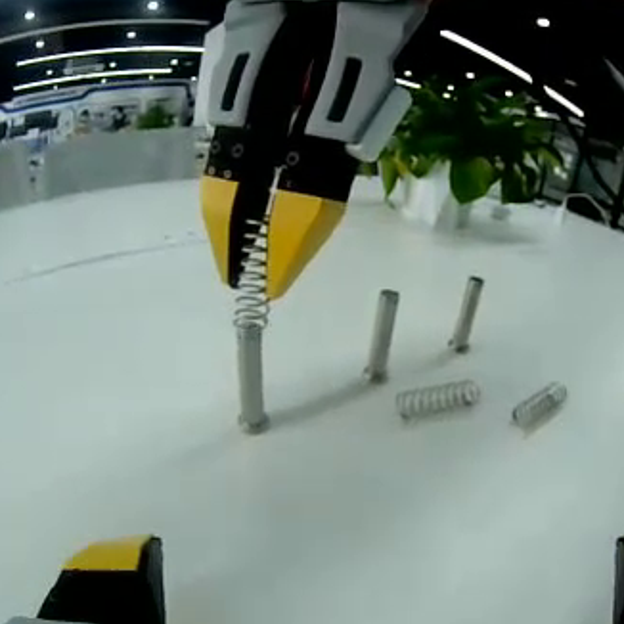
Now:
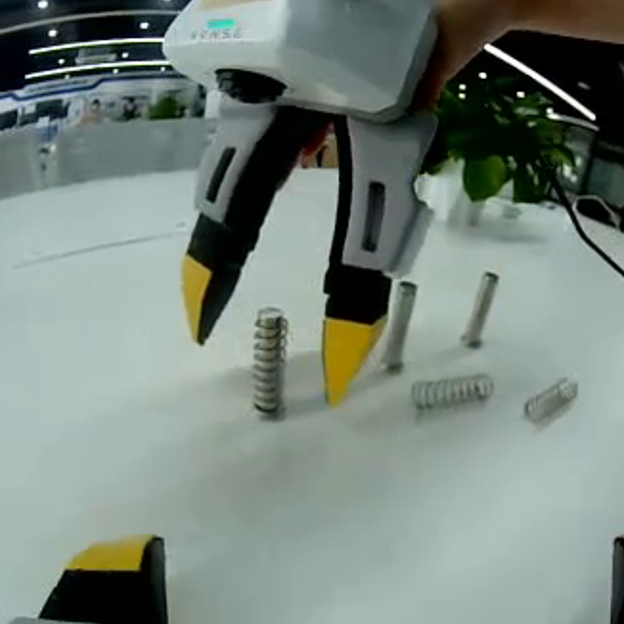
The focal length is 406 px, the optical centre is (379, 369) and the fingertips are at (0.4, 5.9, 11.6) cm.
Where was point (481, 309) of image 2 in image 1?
[467, 313]
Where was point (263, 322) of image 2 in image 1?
[243, 336]
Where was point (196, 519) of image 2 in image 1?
[188, 529]
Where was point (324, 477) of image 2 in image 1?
[309, 489]
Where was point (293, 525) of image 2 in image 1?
[280, 536]
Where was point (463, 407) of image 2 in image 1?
[449, 415]
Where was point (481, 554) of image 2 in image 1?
[469, 563]
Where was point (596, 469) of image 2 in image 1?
[587, 473]
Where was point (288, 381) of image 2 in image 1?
[270, 397]
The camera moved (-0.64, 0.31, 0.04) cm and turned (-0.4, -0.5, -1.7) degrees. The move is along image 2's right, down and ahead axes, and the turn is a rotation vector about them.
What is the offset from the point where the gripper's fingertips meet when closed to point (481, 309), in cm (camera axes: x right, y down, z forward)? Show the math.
Same point in image 1: (467, 313)
Lens distortion: small
With the camera's turn undone = (467, 313) rotated by (0.4, 0.5, 1.7) degrees = (472, 313)
Parallax in x = 472 - 481 = -9 px, too small to triangulate
Depth by eye ~ 30.0 cm
Right of the camera ~ 7.7 cm
Down from the camera ~ -4.6 cm
From the fingertips = (right, down, depth) - fingertips = (7.7, -4.6, 30.0) - (0.4, 5.9, 11.6) = (7.3, -10.5, 18.4) cm
Between the fingers? no
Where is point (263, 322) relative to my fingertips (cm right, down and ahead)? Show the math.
Same point in image 1: (243, 336)
Lens distortion: too large to triangulate
Depth by eye ~ 17.8 cm
Right of the camera ~ -5.3 cm
Down from the camera ~ -2.1 cm
From the fingertips = (right, down, depth) - fingertips = (-5.3, -2.1, 17.8) - (0.4, 5.9, 11.6) = (-5.7, -8.0, 6.2) cm
Between the fingers? no
